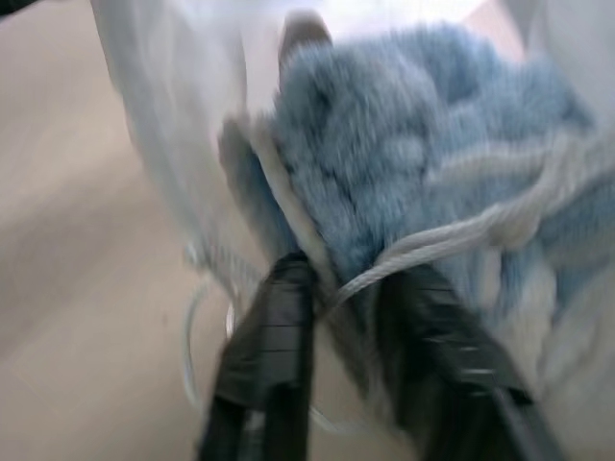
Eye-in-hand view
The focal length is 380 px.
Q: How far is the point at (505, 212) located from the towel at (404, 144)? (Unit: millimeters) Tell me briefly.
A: roughly 26 mm
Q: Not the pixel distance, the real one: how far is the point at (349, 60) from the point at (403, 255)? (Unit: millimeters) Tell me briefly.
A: Looks like 45 mm.
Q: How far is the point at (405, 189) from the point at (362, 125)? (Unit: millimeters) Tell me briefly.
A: Best guess: 17 mm.
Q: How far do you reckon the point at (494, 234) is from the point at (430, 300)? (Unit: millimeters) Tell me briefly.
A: Close to 24 mm.
